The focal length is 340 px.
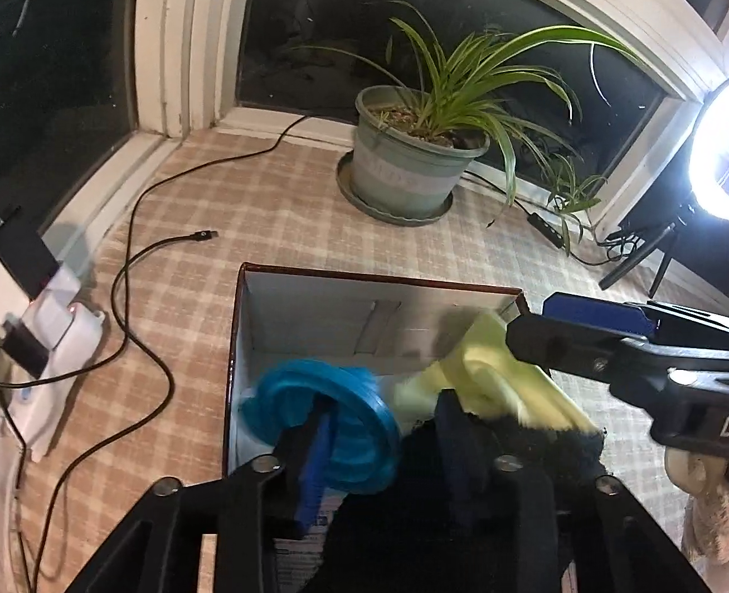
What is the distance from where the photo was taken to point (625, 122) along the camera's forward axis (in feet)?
1.250

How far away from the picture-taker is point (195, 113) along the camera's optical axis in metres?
0.400

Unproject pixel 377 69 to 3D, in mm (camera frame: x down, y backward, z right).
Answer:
(-314, -400, 13)

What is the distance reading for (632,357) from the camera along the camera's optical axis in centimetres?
8.0

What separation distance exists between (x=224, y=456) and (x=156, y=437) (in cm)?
12.5

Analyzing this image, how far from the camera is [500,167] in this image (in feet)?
1.651

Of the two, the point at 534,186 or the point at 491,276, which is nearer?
the point at 491,276

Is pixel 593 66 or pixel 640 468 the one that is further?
pixel 593 66

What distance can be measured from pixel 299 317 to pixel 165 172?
30.2 cm

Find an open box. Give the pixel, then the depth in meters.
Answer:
(338, 297), 0.212 meters

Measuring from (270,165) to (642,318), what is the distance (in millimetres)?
420

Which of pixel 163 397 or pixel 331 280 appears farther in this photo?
pixel 163 397

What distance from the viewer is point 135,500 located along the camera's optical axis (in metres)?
0.169

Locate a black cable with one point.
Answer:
(127, 296)

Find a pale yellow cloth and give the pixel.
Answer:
[494,369]

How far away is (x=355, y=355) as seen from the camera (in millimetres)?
279

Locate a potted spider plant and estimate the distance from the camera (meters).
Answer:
(422,163), 0.318 meters

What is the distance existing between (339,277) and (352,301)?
2.5 centimetres

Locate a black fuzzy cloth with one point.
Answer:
(539, 442)

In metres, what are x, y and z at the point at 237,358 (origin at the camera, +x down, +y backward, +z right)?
(0.031, -0.164, -0.065)

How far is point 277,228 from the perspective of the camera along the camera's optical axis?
1.140ft

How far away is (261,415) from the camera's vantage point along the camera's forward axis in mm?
126
